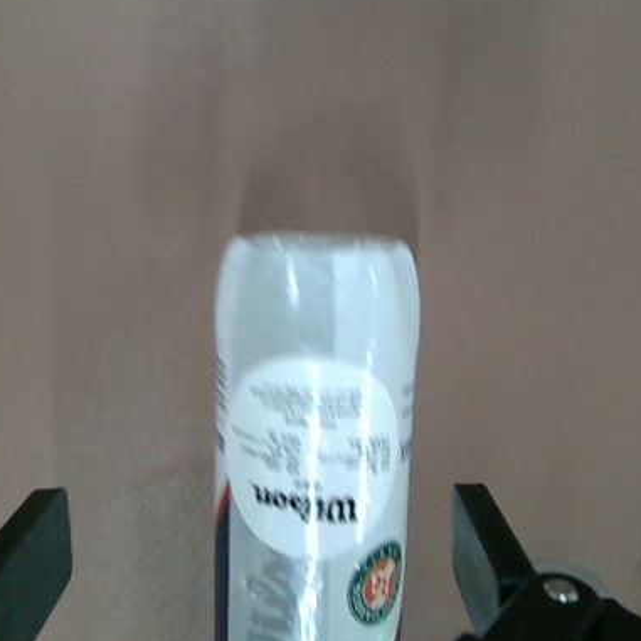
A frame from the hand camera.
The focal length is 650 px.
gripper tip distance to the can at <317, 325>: 0.063 meters
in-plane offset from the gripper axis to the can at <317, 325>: 0.016 meters to the right; 0.033 meters up
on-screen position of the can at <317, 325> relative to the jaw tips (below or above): above
